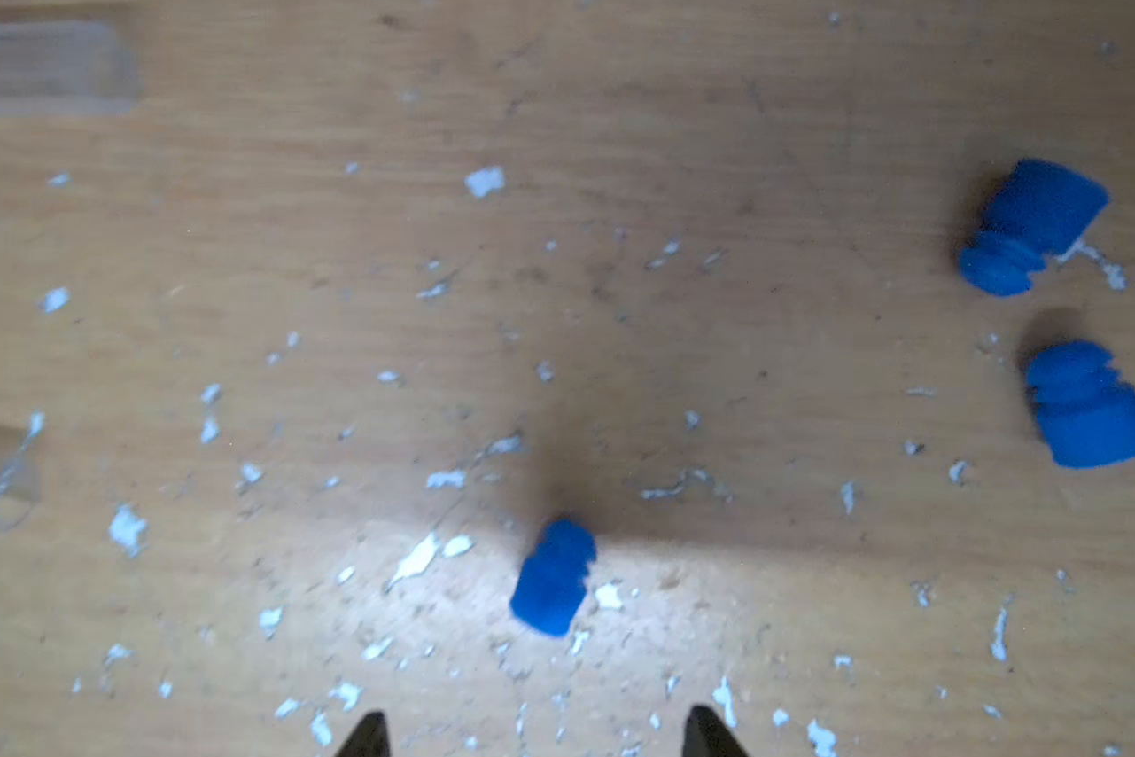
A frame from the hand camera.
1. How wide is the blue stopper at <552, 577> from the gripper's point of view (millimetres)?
15
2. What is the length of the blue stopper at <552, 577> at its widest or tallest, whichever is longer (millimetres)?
23
